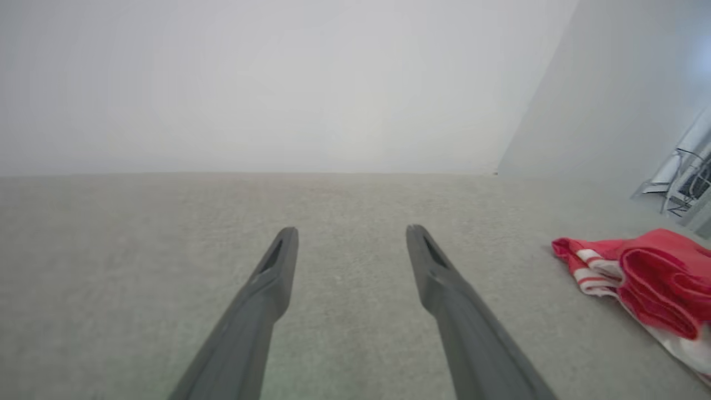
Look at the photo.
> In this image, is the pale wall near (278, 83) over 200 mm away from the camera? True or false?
true
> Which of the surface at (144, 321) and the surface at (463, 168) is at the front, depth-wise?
The surface at (144, 321) is closer to the camera.
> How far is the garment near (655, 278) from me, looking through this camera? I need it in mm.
The camera is 175 mm from the garment near (655, 278).
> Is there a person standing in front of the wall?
No, there is nobody in view.
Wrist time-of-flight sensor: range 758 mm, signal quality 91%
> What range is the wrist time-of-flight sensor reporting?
The wrist time-of-flight sensor reports a range of 758 mm.
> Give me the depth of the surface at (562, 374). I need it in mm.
Somewhere near 155 mm.
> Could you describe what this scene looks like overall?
Two dark grey gripper fingers reach in from the bottom over a plain, light grey surface. A crumpled piece of red and white fabric lies off to the right, with some pale objects and cables behind it. Plain pale walls rise in the background.
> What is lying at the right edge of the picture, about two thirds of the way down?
It is a crumpled piece of red fabric with white parts and stripes.
